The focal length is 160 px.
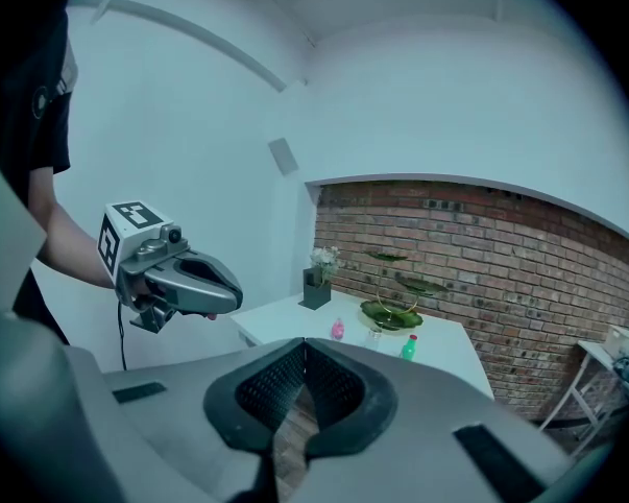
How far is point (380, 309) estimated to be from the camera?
641 mm

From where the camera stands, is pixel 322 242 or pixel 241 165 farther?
pixel 322 242

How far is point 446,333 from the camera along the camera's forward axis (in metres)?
0.474

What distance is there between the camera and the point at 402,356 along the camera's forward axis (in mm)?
327

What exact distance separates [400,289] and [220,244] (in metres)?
0.997

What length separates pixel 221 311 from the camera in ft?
0.487

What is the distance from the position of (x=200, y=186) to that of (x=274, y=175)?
45.7cm

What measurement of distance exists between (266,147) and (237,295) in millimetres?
1011

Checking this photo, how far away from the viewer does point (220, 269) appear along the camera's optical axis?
17.9 centimetres

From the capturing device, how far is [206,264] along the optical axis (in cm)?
17.8

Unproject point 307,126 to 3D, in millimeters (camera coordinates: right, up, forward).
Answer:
(-44, 850, 925)

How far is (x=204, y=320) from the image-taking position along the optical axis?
25.45 inches

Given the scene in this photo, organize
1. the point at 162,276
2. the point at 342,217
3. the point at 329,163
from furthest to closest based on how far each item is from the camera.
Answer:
the point at 342,217 → the point at 329,163 → the point at 162,276

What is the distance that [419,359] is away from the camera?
0.347 m

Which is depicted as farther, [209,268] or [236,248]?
[236,248]

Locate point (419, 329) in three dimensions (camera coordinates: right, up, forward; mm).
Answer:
(415, -299, 517)

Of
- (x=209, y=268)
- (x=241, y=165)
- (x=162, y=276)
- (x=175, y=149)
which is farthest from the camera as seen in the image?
(x=241, y=165)

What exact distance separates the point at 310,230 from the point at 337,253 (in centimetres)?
33.4

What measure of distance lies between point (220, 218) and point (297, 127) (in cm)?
78.3

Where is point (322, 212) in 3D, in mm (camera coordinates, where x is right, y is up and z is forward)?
(59, 275, 1095)

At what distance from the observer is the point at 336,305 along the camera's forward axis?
713 millimetres

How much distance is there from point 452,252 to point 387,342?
0.611 m

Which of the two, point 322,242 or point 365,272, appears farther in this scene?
point 322,242
